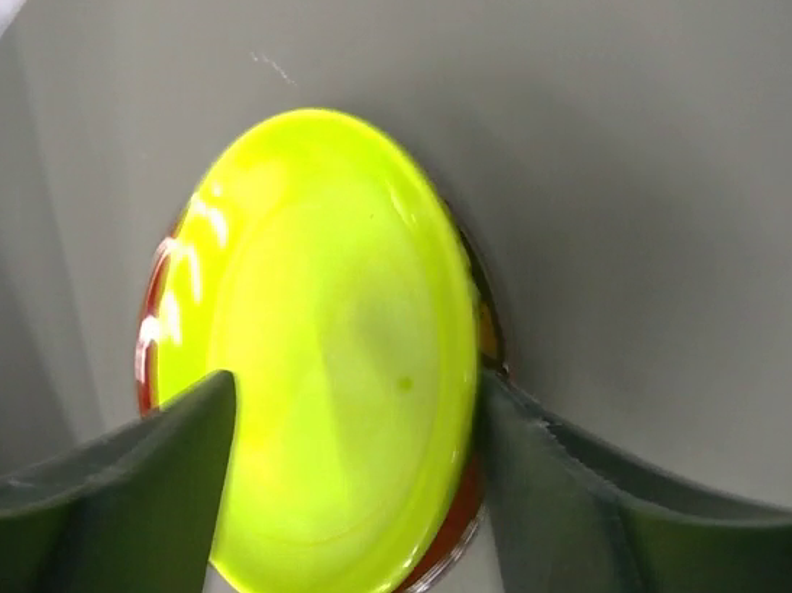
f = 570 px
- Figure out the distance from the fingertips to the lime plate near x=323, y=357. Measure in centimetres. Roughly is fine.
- The gap is 3 cm.
